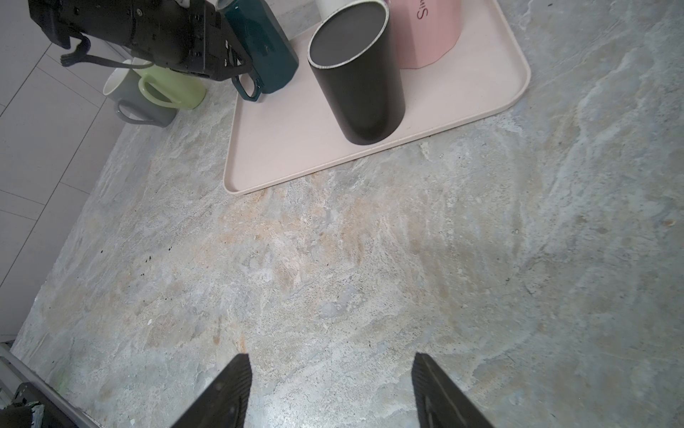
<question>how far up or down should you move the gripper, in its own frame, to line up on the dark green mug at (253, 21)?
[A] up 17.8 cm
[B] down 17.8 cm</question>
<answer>[A] up 17.8 cm</answer>
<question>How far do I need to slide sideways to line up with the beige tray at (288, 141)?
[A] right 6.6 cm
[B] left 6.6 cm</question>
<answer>[B] left 6.6 cm</answer>
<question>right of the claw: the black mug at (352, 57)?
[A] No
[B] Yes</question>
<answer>[B] Yes</answer>
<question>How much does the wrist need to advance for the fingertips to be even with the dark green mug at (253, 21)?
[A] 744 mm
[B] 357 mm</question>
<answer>[B] 357 mm</answer>
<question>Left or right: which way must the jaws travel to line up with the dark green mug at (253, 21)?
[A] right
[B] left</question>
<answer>[B] left</answer>
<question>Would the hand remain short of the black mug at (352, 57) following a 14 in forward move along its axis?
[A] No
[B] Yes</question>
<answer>[A] No</answer>
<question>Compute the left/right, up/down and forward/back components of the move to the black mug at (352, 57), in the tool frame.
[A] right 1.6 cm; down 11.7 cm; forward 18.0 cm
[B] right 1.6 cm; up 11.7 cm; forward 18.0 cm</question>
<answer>[B] right 1.6 cm; up 11.7 cm; forward 18.0 cm</answer>
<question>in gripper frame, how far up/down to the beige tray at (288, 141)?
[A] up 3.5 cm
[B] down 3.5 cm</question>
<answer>[A] up 3.5 cm</answer>
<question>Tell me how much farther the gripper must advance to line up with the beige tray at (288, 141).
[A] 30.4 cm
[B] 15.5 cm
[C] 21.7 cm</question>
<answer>[A] 30.4 cm</answer>
